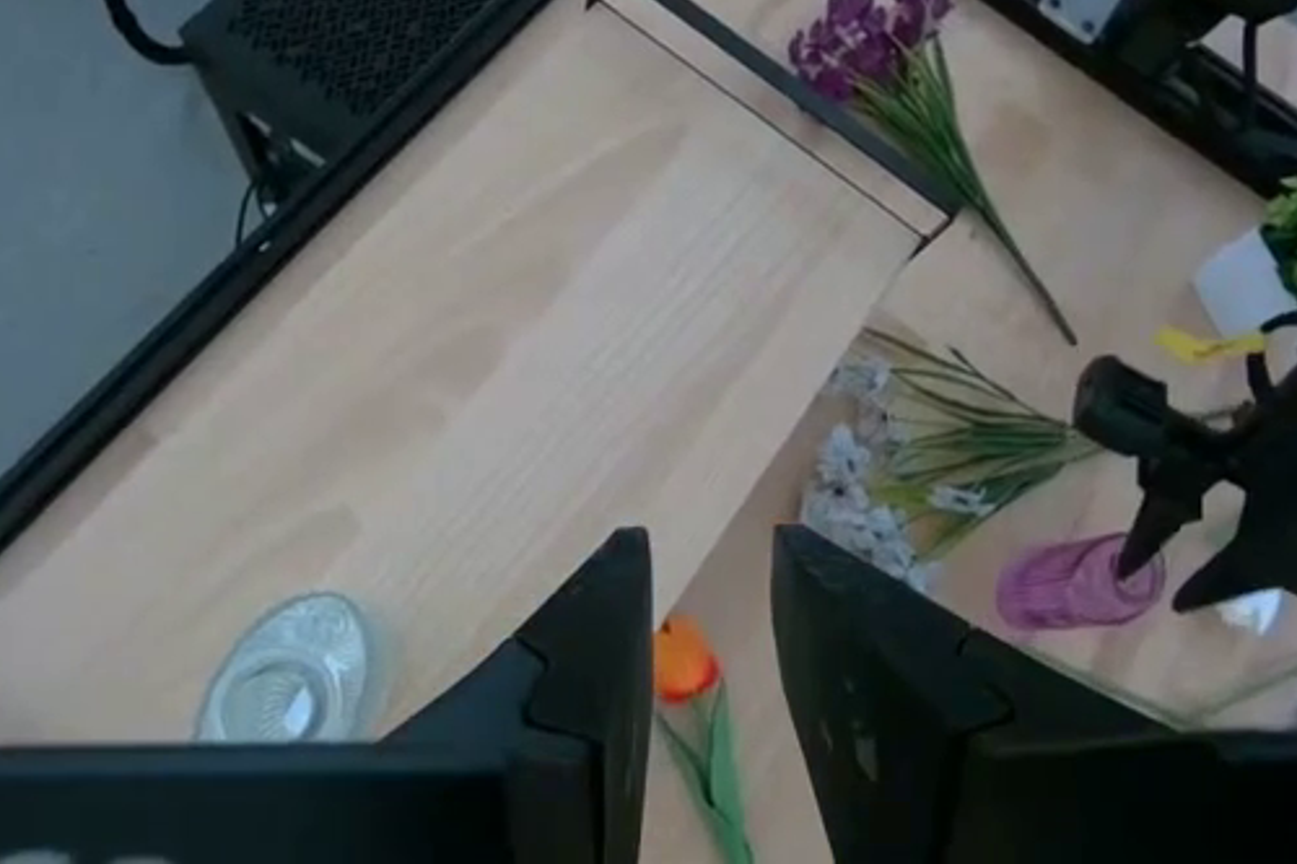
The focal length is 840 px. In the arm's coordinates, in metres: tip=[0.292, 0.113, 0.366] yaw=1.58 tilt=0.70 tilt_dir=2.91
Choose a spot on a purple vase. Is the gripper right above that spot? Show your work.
Purple vase: pixel (1062, 590)
Spot straight below the gripper: (534, 645)
Offset right in the image ≈ 0.301 m
Offset up in the image ≈ 0.037 m
Image right, in the arm's axes = (cos(yaw), sin(yaw)) = (cos(1.58), sin(1.58)) = (-0.009, 1.000)
Image up, in the arm's axes = (-sin(yaw), cos(yaw)) = (-1.000, -0.009)
Move = offset right × image right + offset up × image up = 0.301 × (-0.009, 1.000) + 0.037 × (-1.000, -0.009) = (-0.040, 0.301) m
New position = tip + move = (0.292, 0.113) + (-0.040, 0.301) = (0.252, 0.414) m
Distance to move = √((-0.040)² + 0.301²) = 0.304 m
Lined up (within 0.02 m)? 0.304 ≥ 0.02, so no
